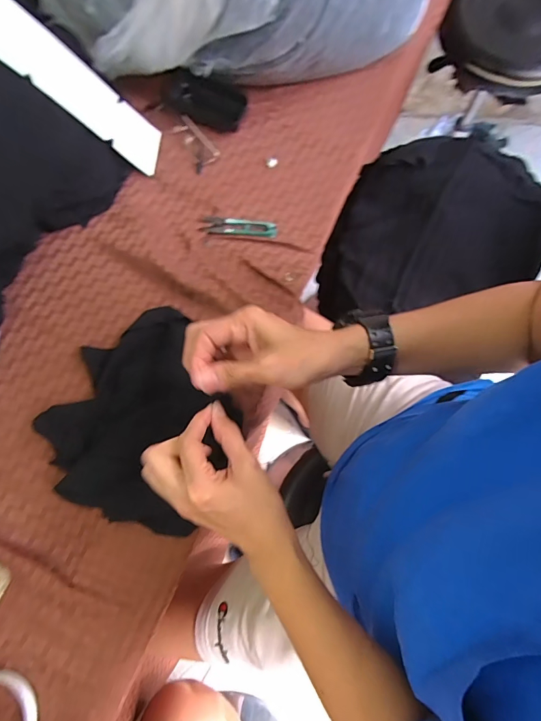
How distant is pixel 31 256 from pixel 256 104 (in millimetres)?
382

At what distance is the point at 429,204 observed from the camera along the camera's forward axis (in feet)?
2.266

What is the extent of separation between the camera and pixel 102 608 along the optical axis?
35.1cm

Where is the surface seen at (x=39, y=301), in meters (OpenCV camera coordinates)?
(-0.300, -0.071, 0.493)

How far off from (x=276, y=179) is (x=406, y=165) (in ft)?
0.952

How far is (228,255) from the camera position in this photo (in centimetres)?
52.4

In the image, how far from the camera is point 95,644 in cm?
34.3

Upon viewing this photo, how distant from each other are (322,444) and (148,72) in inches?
22.35

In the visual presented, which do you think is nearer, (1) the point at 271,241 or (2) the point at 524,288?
(2) the point at 524,288

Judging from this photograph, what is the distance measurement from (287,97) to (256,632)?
29.74 inches

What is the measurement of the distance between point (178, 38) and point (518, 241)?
0.565 m

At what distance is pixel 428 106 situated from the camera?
142.6 centimetres

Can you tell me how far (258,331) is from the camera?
0.317m

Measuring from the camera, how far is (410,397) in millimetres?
549

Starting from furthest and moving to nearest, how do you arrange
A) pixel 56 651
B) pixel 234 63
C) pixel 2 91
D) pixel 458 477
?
pixel 234 63
pixel 2 91
pixel 56 651
pixel 458 477

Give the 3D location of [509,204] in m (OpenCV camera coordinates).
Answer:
(0.397, -0.250, 0.701)

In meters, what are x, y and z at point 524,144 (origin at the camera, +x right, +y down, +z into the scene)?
(0.840, -0.696, 1.430)

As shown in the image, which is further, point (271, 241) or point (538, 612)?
point (271, 241)

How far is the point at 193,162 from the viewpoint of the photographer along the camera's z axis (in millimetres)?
574

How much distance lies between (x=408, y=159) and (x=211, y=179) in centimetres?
37.4

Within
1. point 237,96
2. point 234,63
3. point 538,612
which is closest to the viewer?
point 538,612

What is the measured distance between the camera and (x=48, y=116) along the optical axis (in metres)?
0.472

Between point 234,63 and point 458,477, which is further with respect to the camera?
point 234,63
